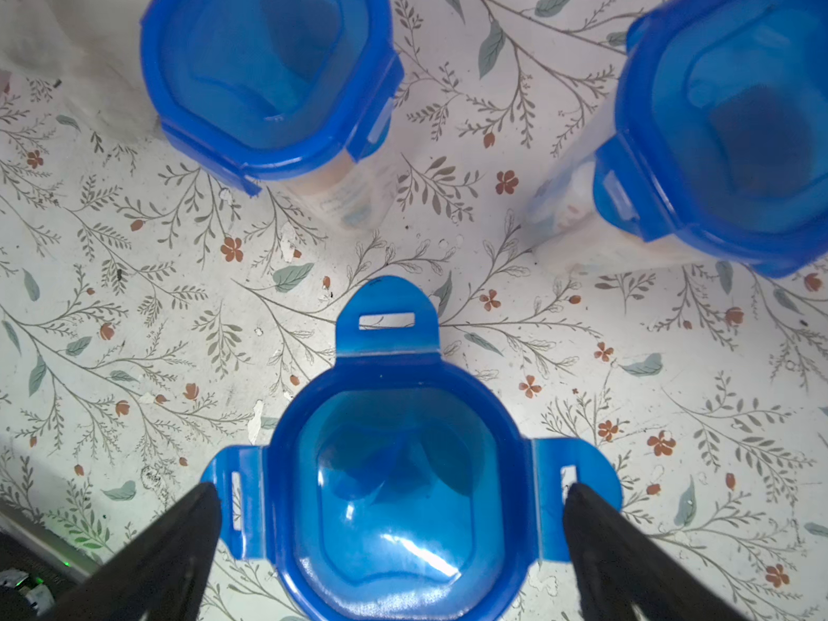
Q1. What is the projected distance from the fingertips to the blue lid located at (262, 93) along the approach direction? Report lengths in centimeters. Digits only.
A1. 7.7

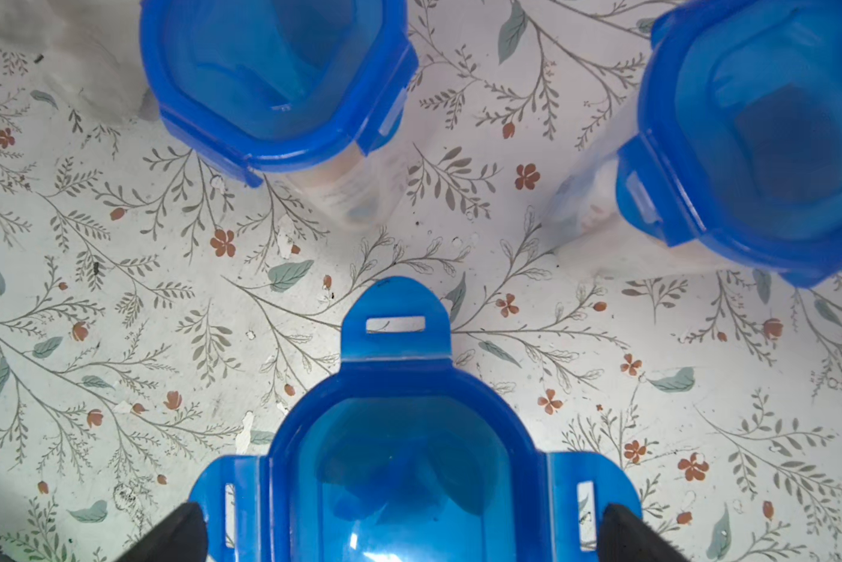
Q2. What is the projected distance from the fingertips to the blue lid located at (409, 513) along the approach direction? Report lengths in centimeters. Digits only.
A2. 1.5

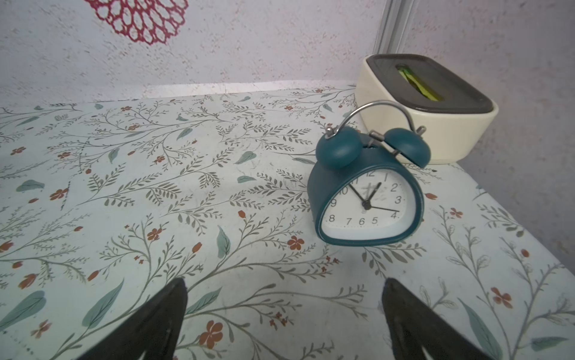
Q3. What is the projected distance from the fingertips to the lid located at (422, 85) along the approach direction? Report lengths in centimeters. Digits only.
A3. 24.0

